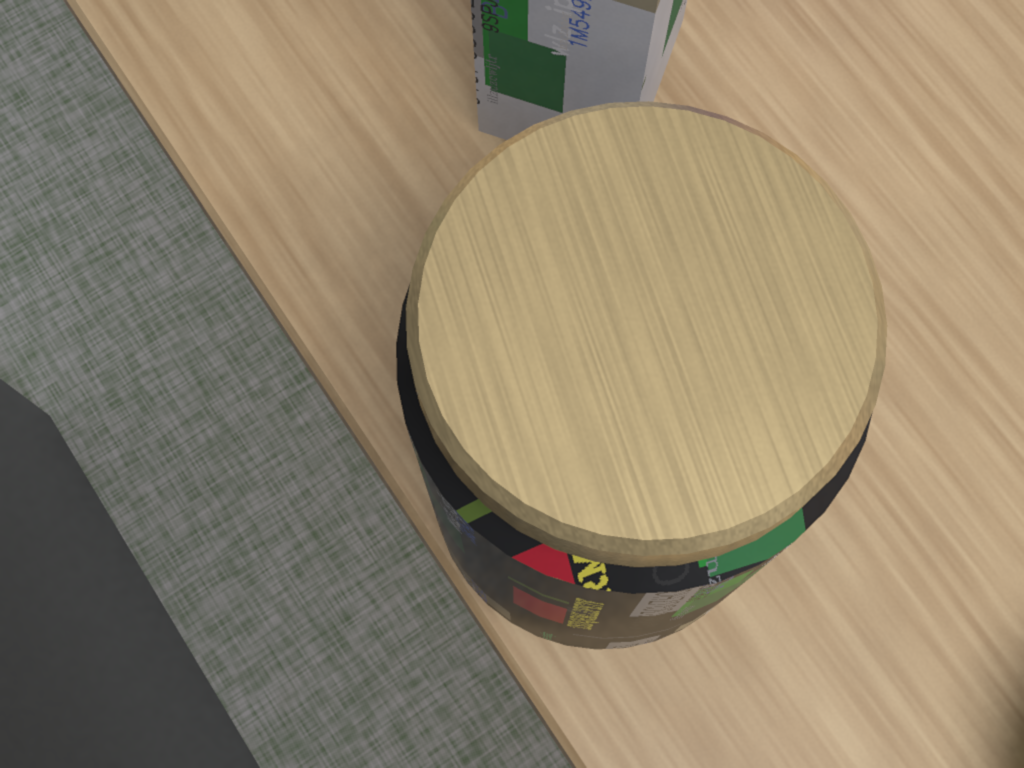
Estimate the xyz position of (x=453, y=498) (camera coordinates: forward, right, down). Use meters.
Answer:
(0.210, -0.009, 0.019)

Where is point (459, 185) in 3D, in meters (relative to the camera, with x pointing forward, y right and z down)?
(0.206, -0.008, -0.032)

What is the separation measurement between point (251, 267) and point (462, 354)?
156mm

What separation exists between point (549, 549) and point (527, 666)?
0.366 ft

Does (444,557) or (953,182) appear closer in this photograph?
(444,557)

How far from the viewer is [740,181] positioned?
0.671ft

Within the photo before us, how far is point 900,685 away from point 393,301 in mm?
156

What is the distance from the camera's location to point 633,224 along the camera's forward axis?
7.97 inches

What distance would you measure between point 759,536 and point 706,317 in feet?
0.11

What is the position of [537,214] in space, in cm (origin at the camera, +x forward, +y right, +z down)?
(20.3, 0.4, -2.7)

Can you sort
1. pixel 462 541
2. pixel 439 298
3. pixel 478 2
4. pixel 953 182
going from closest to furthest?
pixel 439 298 < pixel 462 541 < pixel 478 2 < pixel 953 182

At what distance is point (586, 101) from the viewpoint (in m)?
0.31

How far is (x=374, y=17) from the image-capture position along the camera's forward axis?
358 mm

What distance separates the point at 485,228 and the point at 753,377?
4.7 cm

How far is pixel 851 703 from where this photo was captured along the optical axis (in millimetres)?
305

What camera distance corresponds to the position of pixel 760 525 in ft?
0.62

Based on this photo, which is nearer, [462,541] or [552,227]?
[552,227]

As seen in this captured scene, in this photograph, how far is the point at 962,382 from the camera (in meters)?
0.33

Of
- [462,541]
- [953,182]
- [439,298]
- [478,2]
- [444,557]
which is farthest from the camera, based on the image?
[953,182]

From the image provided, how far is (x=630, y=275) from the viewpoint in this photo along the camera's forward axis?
0.656 ft

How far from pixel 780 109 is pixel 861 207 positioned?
0.04 m

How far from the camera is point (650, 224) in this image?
0.20 meters

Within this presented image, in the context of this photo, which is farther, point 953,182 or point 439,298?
point 953,182
